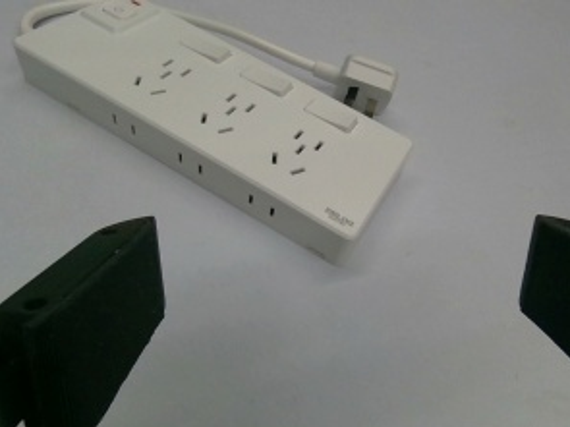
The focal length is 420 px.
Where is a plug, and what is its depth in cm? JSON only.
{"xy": [368, 80], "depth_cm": 25.6}
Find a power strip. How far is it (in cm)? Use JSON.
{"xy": [279, 149], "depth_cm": 21.7}
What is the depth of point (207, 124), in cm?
21.7
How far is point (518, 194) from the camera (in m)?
0.269
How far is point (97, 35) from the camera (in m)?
0.239
